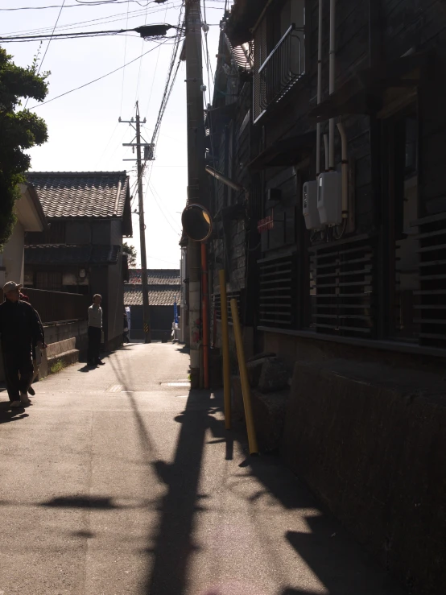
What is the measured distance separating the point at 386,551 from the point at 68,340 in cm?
1523

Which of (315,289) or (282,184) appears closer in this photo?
(315,289)

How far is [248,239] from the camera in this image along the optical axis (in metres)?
12.2

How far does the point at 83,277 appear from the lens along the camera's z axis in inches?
1078

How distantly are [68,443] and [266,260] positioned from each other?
4.59 metres

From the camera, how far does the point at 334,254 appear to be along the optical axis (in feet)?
23.6

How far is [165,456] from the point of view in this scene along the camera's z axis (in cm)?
661

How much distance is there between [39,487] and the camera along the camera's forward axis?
5309mm

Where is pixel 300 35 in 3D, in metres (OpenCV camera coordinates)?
(1.04, -3.51, 8.97)

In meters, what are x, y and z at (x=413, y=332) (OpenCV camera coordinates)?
(1.65, 0.30, 5.79)

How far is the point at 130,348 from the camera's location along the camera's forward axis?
3164 centimetres

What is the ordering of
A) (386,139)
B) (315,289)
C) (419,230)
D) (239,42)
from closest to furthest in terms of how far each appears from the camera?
(419,230) → (386,139) → (315,289) → (239,42)

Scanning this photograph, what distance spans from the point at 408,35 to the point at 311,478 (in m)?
3.78

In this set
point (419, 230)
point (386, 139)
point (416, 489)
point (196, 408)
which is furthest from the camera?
point (196, 408)

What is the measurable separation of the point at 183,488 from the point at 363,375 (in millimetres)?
1753

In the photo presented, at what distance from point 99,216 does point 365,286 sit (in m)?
22.9

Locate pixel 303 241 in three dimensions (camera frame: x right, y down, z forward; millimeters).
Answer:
(1083, -762, 9047)

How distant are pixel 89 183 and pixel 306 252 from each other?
952 inches

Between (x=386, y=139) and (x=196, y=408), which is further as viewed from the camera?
(x=196, y=408)

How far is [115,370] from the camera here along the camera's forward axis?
53.7 feet

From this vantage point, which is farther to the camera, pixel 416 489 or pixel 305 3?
pixel 305 3

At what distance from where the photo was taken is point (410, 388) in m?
4.03

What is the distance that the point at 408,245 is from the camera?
5.97 metres
